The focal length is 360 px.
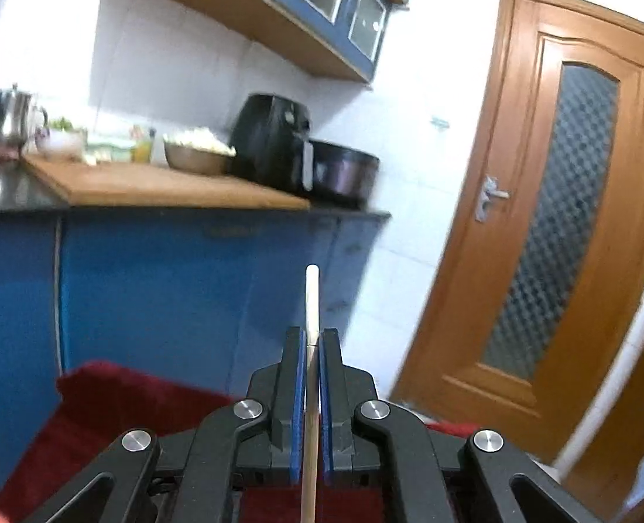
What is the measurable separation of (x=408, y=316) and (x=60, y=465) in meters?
1.39

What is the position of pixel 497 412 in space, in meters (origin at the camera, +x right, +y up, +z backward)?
(0.743, -0.646, -1.313)

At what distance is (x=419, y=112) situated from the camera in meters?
1.36

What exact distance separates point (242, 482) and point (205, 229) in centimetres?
63.3

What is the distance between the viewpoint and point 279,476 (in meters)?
0.07

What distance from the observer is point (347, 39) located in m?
1.14

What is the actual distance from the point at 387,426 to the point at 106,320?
1.915 ft

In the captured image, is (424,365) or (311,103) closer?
(424,365)

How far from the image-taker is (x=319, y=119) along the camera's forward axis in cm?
156.9

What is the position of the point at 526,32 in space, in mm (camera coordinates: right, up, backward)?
(849, 925, -1085)

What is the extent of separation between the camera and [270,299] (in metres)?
0.96

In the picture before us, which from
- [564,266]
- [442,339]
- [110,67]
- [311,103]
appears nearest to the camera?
[110,67]

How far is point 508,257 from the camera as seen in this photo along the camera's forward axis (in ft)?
4.14

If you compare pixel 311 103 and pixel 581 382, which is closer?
pixel 581 382

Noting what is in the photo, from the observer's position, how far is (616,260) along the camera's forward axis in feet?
3.42

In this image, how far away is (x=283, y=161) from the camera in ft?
3.51

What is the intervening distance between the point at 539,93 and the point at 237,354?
4.632 feet

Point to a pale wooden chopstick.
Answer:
[310,306]
